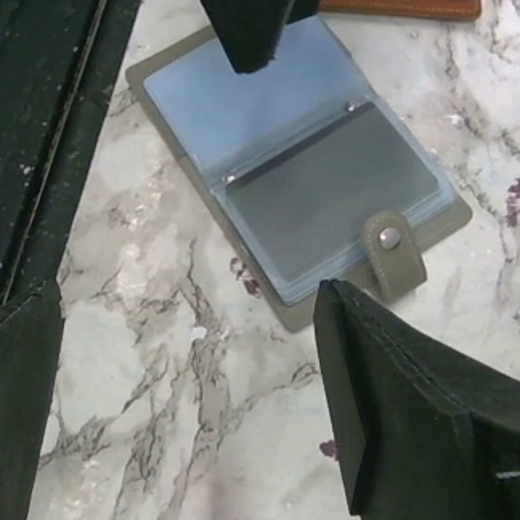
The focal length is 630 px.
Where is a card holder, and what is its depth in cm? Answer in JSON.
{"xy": [291, 148], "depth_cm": 30.3}
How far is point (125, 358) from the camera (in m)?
0.287
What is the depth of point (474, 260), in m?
0.292
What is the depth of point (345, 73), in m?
0.317
